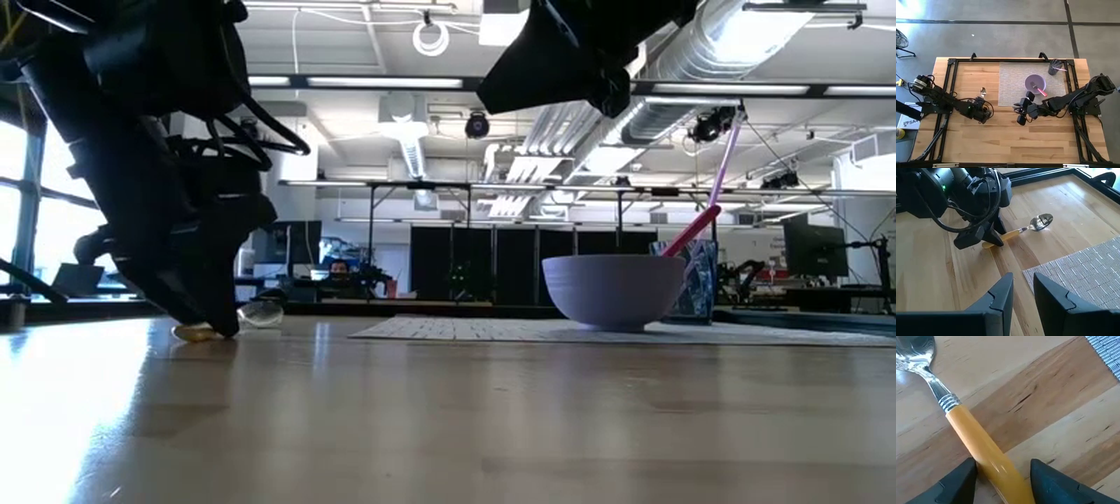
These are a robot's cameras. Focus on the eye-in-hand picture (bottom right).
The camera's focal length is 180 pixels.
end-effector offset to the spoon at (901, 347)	Left 63mm, up 69mm, forward 26mm
